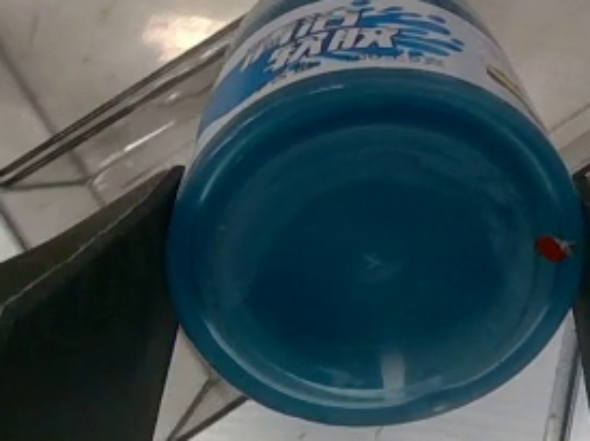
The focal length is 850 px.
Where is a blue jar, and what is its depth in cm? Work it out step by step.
Position in the image: (377, 229)
Opposite edges: (175, 303), (529, 108)
Size in pixels = √((529 - 175)² + (303 - 108)²) = 404 px
Physical size ≈ 5.9 cm
Distance = focal length × physical size / size in pixels = 850 × 5.9 / 404 = 12.4 cm
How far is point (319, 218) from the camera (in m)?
0.121
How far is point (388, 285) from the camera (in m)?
0.126
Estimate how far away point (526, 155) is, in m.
0.120
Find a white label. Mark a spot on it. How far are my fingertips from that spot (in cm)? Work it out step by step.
Where the fingertips would meet: pixel (382, 196), depth ≈ 14.9 cm
White label: pixel (334, 35), depth ≈ 13.1 cm
Ahead = object depth - fingertip depth = 13.1 - 14.9 = -1.8 cm
Right of the fingertips ≈ -0.7 cm
Down from the fingertips ≈ -2.7 cm
Distance = √(ahead² + right² + down²) = √((-1.8)² + (-0.7)² + (-2.7)²) = 3.3 cm
